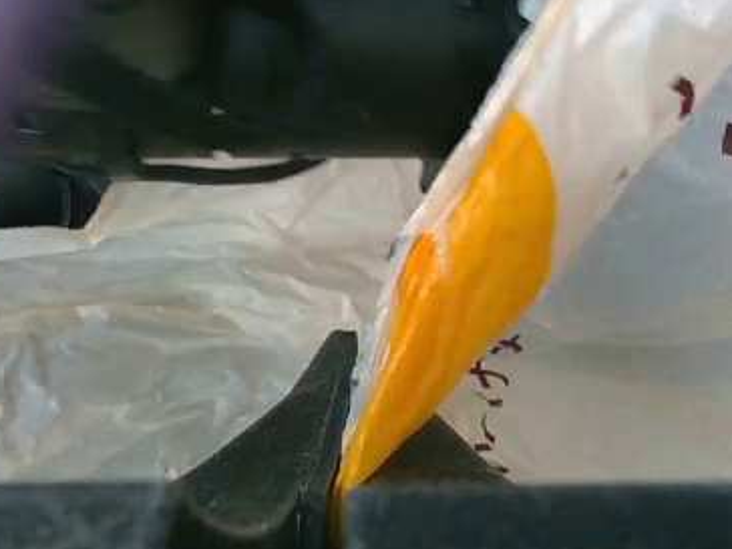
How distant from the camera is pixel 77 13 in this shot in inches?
4.22

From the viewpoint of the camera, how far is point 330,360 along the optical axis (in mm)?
126

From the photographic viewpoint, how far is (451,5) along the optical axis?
0.497ft

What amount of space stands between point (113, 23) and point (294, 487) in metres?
0.072

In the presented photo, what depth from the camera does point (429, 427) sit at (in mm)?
97

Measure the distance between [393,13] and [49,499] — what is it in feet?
0.439

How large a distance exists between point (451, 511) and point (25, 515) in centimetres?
1.8

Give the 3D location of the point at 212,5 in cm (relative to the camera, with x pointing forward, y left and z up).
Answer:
(12.3, 2.4, 4.2)

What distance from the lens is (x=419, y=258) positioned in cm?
9.2

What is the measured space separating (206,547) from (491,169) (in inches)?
2.53

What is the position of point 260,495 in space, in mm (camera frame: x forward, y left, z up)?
(77, 10, -21)

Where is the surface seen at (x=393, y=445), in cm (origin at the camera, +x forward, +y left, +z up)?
(8.9, -0.3, -1.9)

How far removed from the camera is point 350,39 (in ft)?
0.500

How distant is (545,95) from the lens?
0.321ft

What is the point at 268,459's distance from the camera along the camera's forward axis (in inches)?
3.46

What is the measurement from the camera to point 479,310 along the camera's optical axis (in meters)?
0.094
